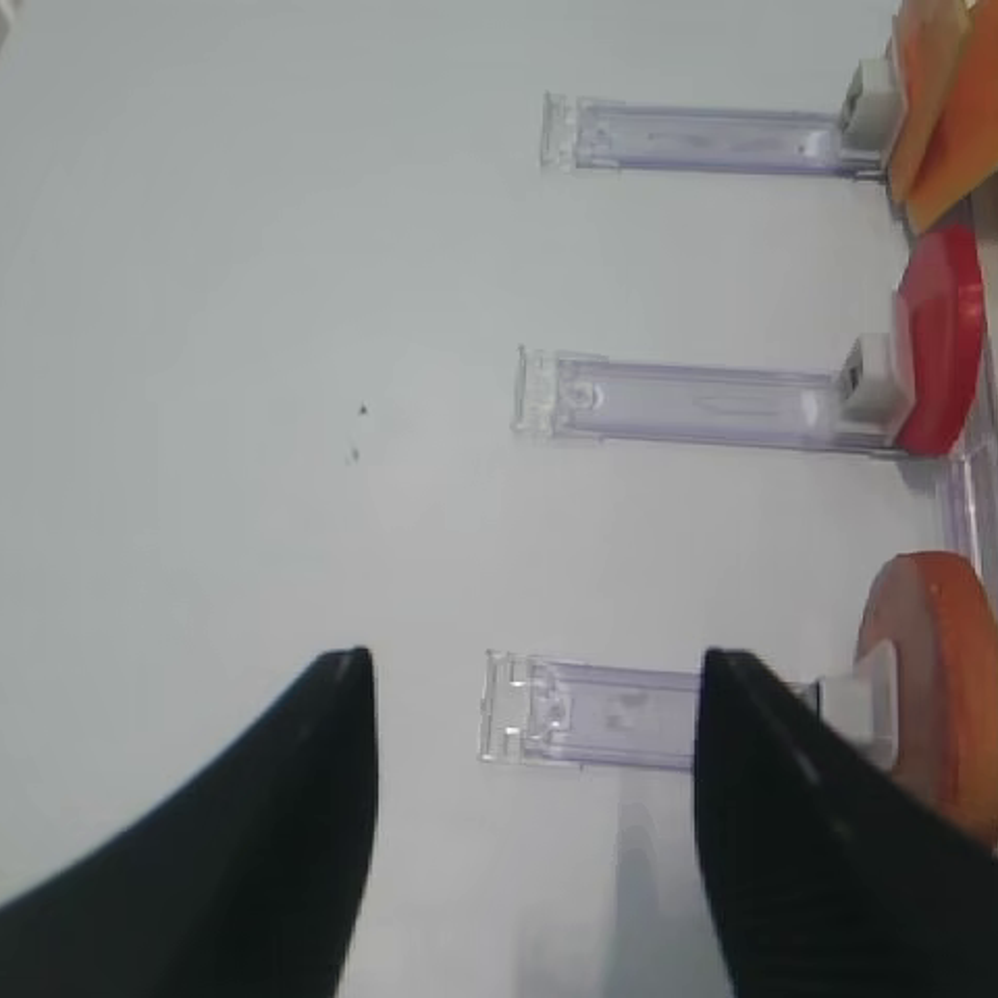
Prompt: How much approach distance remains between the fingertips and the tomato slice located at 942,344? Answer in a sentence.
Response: Counting only the direction the gripper points, the tomato slice located at 942,344 is ahead of the jaw tips by 22.8 centimeters.

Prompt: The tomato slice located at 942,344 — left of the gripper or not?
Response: No.

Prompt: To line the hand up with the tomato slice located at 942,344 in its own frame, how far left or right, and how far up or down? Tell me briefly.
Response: You'd move 14.0 centimeters to the right and 2.1 centimeters down.

